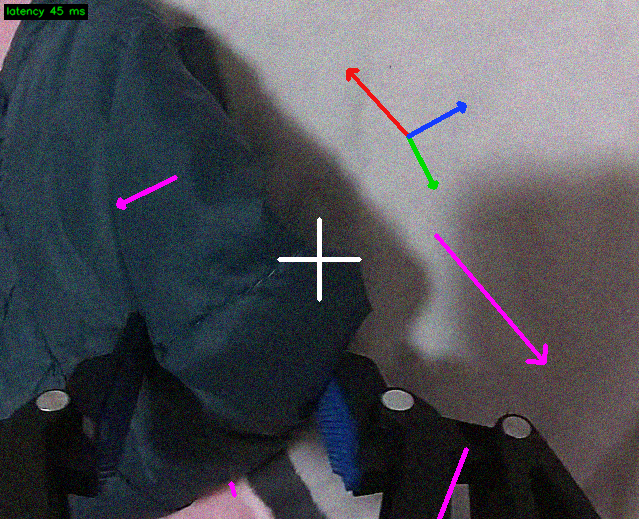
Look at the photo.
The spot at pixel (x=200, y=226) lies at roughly 107 mm from the camera.
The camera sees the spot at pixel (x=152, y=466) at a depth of 116 mm.
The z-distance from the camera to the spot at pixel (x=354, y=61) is 161 mm.
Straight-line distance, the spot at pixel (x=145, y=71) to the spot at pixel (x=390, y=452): 134 mm.
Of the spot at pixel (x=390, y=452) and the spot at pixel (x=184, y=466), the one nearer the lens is the spot at pixel (x=390, y=452).
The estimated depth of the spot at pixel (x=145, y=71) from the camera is 124 mm.
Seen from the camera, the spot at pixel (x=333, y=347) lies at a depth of 110 mm.
